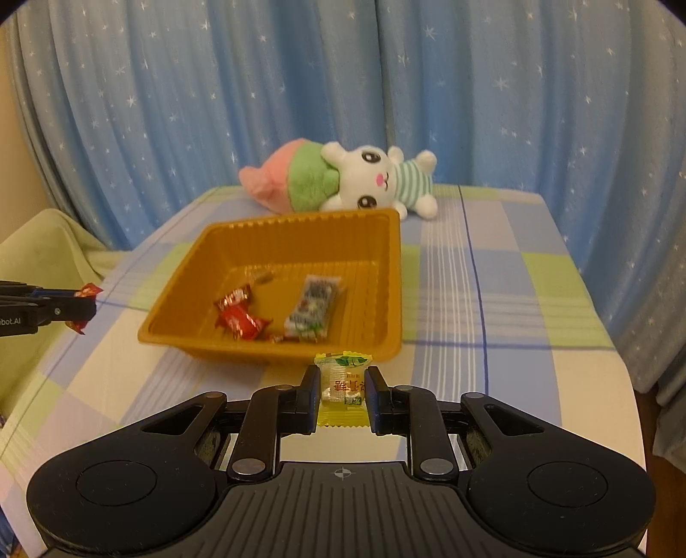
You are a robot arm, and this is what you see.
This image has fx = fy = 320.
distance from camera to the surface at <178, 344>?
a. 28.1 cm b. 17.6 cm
a
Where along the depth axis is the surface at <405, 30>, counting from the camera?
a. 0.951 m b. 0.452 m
b
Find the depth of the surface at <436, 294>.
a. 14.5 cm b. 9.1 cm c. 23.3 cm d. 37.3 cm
d
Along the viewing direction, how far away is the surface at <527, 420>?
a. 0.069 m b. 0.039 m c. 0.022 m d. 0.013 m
a
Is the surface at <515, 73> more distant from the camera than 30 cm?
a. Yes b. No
a
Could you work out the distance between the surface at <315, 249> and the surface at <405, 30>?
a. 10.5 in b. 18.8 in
b
